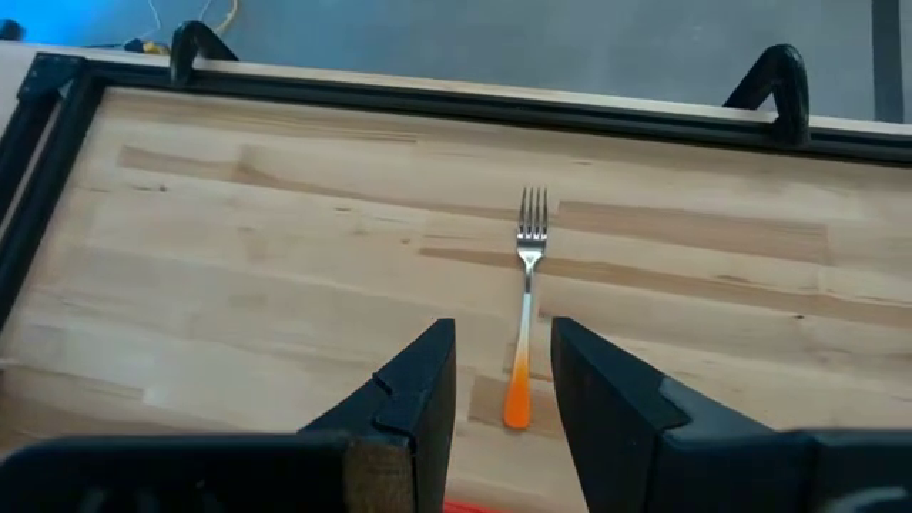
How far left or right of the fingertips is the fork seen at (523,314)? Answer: Right 42 mm
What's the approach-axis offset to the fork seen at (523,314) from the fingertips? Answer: Approx. 264 mm
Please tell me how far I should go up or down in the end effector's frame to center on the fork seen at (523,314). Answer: Down 131 mm
